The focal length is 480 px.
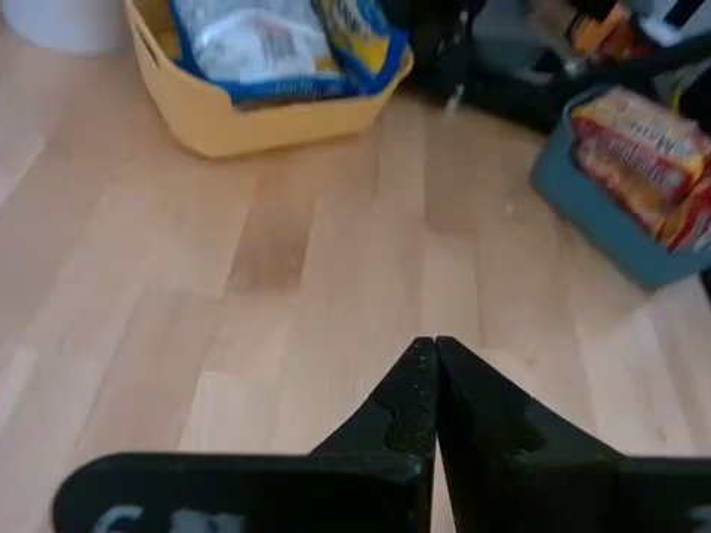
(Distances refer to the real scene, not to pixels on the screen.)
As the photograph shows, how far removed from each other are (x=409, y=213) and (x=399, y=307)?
9.8cm

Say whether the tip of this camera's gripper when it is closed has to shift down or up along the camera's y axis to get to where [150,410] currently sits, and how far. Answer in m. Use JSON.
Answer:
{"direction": "down", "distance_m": 0.058}

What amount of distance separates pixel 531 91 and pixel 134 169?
423 millimetres

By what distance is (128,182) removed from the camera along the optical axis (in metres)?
0.35

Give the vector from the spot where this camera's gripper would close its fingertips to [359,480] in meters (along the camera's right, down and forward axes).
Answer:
(-0.017, -0.005, -0.073)

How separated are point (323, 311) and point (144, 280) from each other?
116 mm

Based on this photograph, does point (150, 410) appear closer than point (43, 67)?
Yes

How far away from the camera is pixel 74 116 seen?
36.8 centimetres

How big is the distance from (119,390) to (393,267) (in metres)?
0.20

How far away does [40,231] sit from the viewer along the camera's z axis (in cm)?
30.8

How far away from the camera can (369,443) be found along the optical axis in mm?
60

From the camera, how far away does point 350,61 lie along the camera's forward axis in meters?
0.40

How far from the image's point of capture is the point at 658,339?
16.68 inches

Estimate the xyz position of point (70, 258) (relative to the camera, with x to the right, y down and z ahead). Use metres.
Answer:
(-0.174, -0.005, 0.304)

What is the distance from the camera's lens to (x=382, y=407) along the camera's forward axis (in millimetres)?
71

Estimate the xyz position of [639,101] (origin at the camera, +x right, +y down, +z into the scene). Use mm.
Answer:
(282, -164, 457)

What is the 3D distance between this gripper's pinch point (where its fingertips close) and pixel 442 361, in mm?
19

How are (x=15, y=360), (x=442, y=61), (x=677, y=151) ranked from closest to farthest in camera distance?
(x=15, y=360)
(x=677, y=151)
(x=442, y=61)

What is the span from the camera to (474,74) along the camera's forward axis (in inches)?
20.96

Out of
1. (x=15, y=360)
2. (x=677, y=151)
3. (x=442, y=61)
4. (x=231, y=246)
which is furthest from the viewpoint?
(x=442, y=61)

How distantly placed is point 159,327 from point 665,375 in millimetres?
408

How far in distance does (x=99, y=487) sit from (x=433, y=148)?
474 millimetres

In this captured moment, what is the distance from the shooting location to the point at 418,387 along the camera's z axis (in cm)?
7.8

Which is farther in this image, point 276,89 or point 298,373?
point 276,89

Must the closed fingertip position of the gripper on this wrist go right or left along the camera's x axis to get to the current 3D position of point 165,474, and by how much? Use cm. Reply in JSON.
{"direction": "left", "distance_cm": 3.1}

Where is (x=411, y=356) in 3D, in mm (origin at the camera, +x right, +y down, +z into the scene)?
(11, 18, 94)

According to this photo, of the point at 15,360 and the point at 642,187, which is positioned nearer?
the point at 15,360
